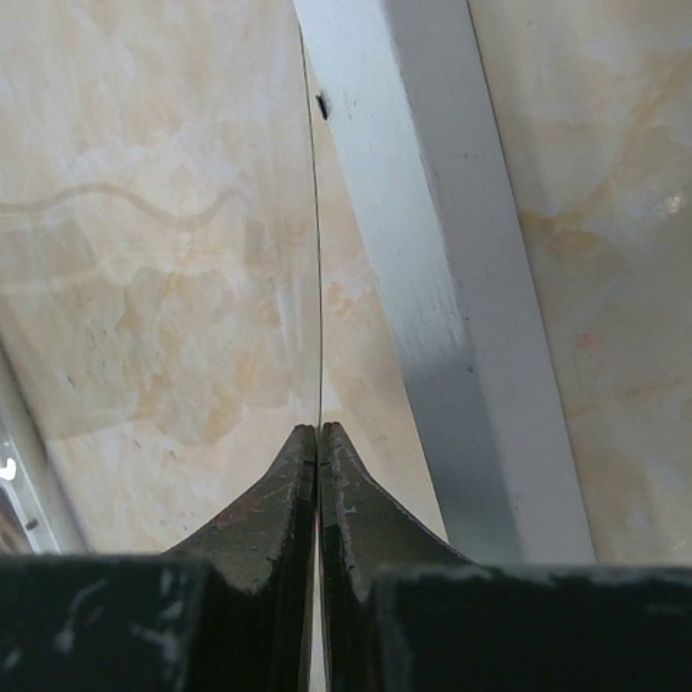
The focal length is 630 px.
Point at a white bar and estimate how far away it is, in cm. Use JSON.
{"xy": [392, 54], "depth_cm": 10.9}
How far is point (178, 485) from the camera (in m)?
0.265
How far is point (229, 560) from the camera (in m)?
0.072
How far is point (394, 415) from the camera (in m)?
0.163
